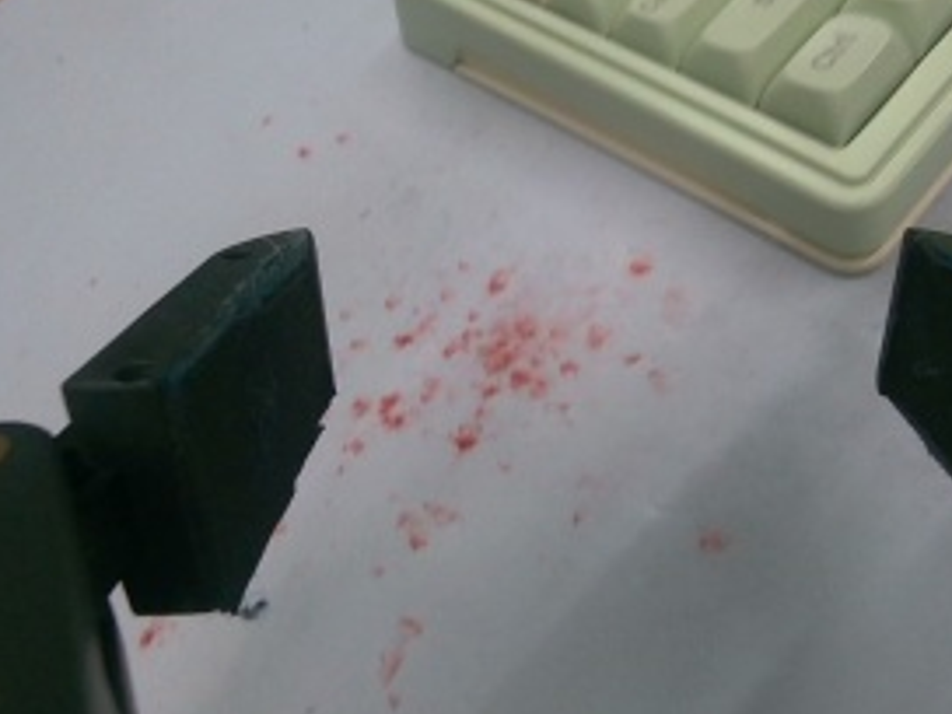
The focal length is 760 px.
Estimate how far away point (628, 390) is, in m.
0.147
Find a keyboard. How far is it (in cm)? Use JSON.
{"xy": [792, 50], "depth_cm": 14.0}
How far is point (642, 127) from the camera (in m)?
0.157
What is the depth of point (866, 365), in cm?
13.4
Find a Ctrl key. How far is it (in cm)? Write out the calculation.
Pixel: (838, 82)
Edge pixels: (796, 128), (886, 25)
Span in pixels = √((886 − 796)² + (128 − 25)²) = 137 px
Real span ≈ 2.3 cm
Depth = focal length × real span ÷ span in pixels = 760 × 2.3 ÷ 137 = 12.8 cm
